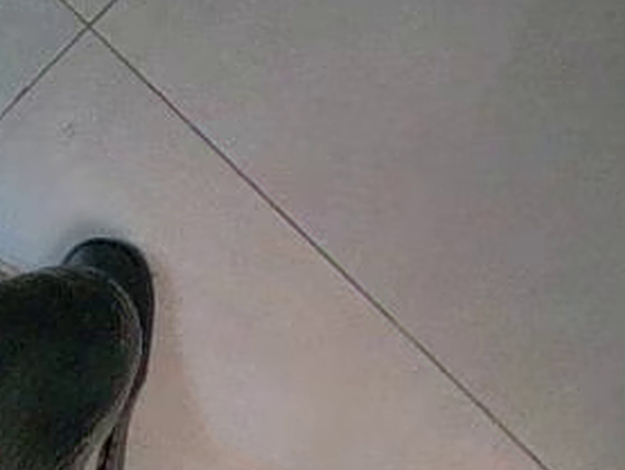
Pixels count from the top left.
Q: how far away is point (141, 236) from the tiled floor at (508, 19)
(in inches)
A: About 11.3 in.
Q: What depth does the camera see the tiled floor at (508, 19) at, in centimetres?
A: About 61.3 cm.
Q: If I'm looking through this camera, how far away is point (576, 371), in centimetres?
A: About 62.4 cm.
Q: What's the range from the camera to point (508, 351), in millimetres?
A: About 622 mm.
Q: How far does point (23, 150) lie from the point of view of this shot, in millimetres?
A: About 606 mm.
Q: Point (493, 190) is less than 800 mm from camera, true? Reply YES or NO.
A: YES.
